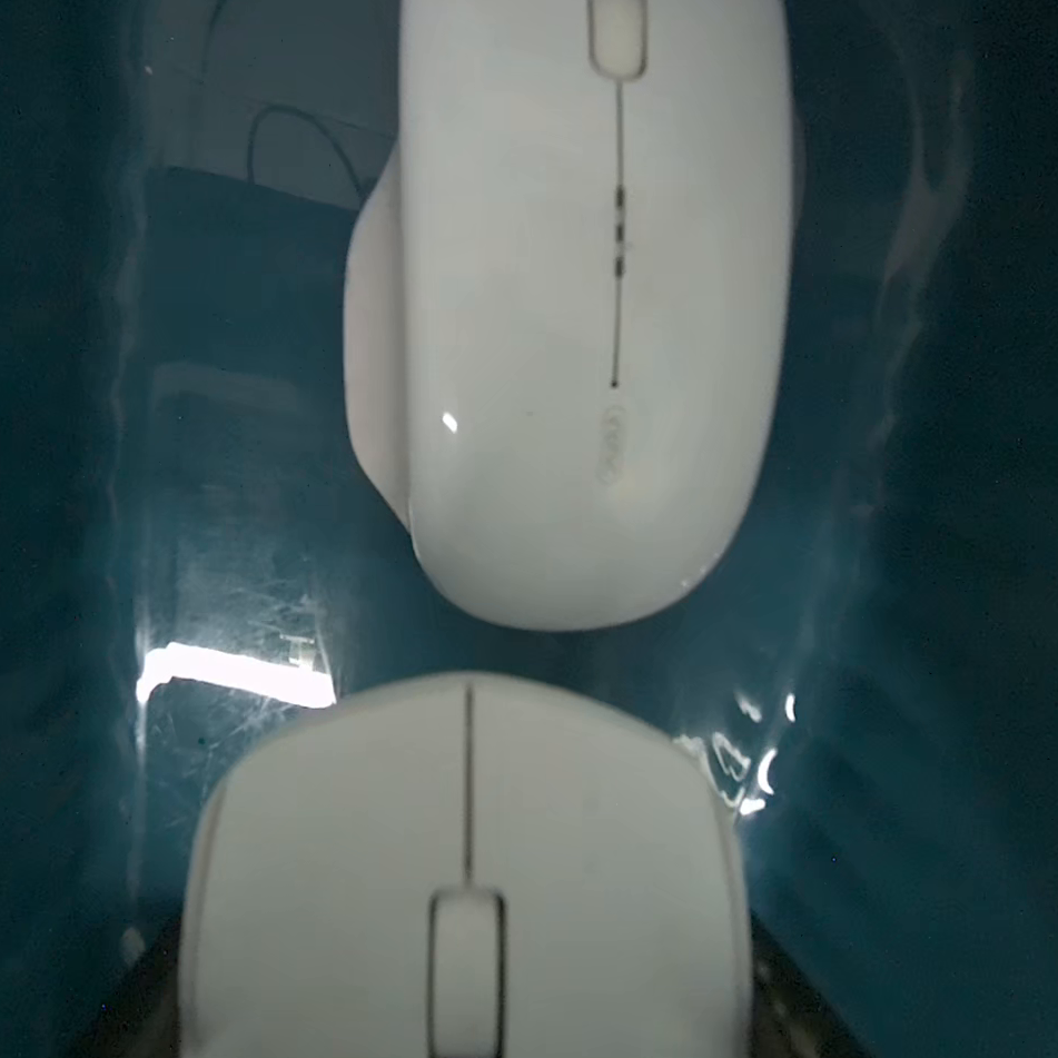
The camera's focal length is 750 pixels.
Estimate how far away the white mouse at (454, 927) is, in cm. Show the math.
Real span ≈ 5.5 cm
Opposite edges: (183, 927), (748, 927)
Span in the image = 748 - 183 = 565 px
Depth = focal length · real span / span in the image = 750 · 5.5 / 565 = 7.3 cm
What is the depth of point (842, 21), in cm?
11.8
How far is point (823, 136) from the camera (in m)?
0.12
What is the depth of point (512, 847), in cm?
7.0
